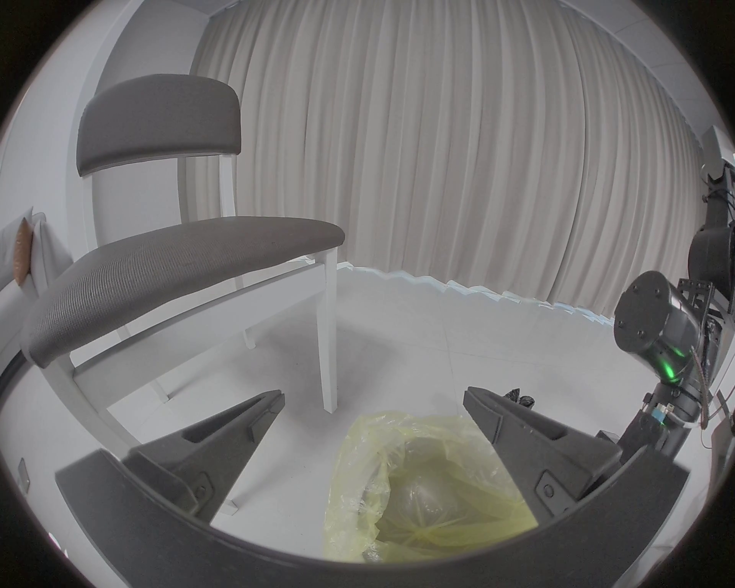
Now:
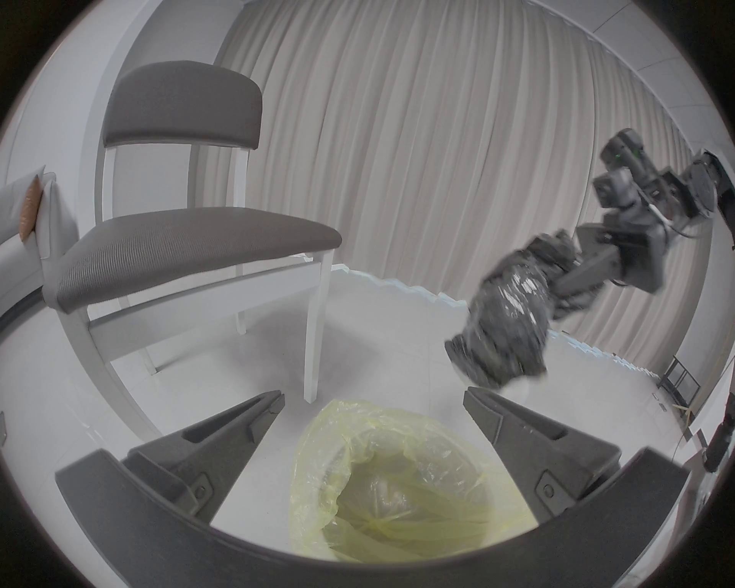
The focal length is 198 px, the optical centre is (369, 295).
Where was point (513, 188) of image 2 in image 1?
[510, 163]
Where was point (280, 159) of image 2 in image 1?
[268, 164]
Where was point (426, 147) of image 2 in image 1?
[416, 132]
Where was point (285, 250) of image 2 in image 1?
[281, 255]
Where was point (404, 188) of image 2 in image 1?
[399, 176]
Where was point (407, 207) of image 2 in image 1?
[404, 195]
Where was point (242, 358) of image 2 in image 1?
[254, 373]
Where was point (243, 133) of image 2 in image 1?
[223, 139]
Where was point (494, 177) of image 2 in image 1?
[490, 154]
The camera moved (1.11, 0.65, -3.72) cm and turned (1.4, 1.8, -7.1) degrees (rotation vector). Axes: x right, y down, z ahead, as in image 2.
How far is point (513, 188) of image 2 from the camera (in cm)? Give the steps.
In image 1: (510, 163)
Lens distortion: too large to triangulate
Depth ≈ 100.9 cm
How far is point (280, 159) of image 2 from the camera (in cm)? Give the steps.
In image 1: (268, 164)
Lens distortion: too large to triangulate
Depth ≈ 127.8 cm
